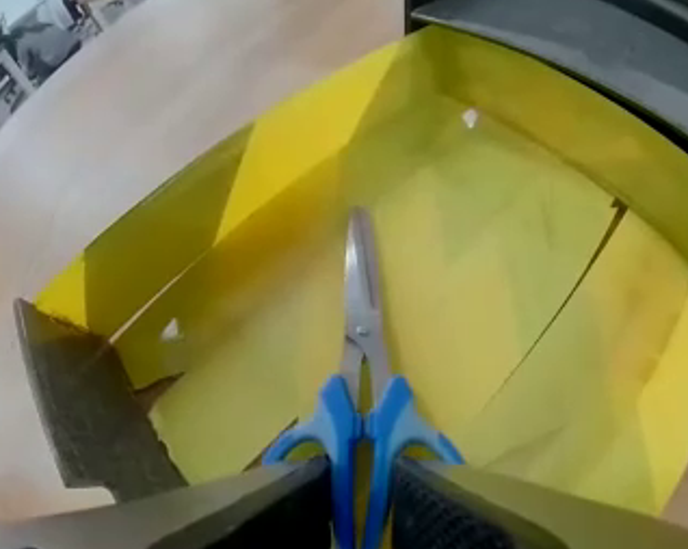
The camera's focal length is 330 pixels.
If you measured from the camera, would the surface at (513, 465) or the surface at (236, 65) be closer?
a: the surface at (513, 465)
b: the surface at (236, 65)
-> a: the surface at (513, 465)
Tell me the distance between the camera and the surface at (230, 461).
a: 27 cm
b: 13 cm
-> b: 13 cm
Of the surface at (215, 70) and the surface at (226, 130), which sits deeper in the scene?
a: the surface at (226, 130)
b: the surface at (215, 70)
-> b: the surface at (215, 70)
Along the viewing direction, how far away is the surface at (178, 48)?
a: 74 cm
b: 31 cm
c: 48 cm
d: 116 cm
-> b: 31 cm
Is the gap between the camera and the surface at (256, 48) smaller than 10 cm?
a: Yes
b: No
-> b: No
